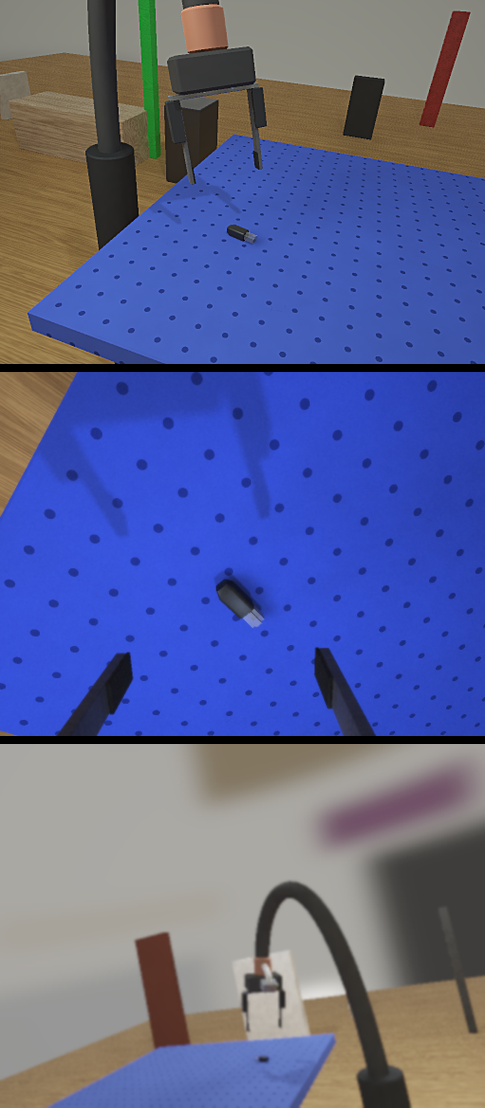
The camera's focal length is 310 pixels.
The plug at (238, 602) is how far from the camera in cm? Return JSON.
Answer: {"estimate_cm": 22.4}
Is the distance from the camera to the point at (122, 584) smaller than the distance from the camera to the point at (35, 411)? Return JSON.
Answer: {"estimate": true}
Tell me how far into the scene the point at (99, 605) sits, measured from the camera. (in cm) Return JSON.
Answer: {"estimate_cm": 22.4}
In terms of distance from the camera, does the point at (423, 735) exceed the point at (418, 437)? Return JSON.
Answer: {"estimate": true}
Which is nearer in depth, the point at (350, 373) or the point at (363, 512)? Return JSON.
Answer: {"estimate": "point at (350, 373)"}
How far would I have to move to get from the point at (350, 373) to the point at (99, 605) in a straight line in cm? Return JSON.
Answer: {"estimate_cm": 22.5}
